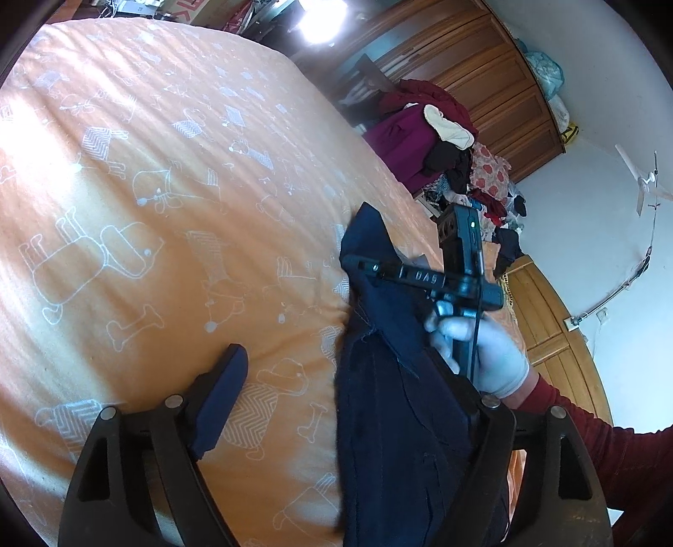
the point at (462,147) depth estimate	139.3 centimetres
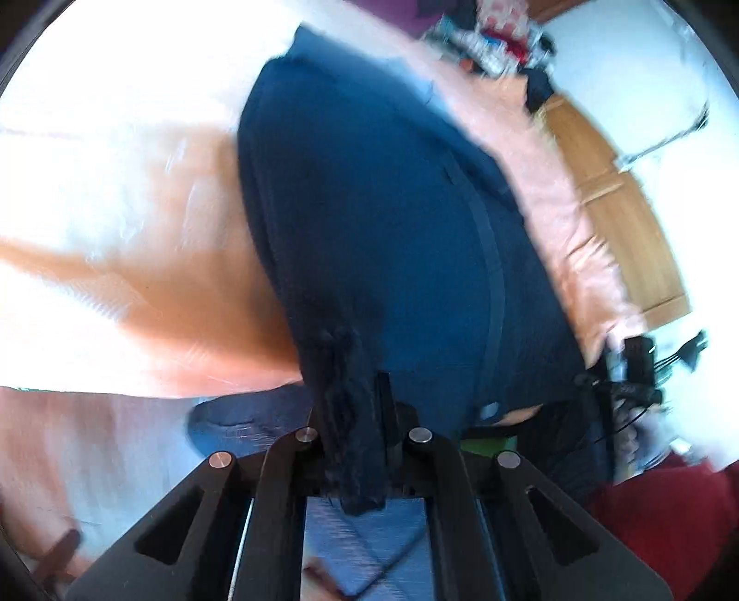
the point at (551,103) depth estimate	118.6 centimetres
